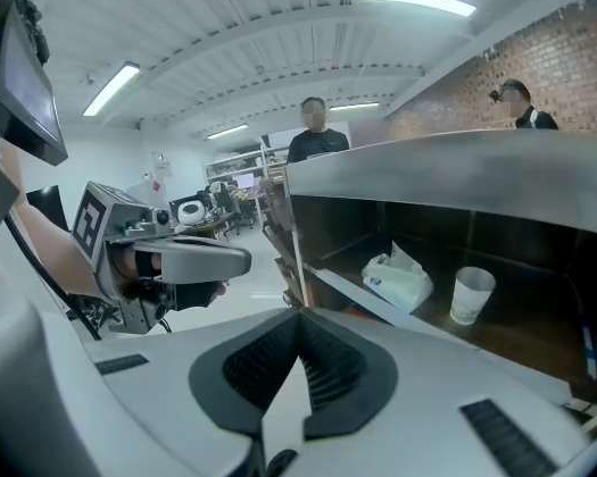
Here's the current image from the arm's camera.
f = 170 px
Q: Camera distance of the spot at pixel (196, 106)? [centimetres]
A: 245
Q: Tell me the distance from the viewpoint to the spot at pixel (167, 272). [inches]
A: 5
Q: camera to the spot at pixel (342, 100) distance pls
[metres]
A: 2.89
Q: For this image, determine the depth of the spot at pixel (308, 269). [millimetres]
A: 549
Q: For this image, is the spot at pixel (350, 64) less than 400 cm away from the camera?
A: yes
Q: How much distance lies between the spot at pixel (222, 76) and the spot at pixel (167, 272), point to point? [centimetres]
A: 314
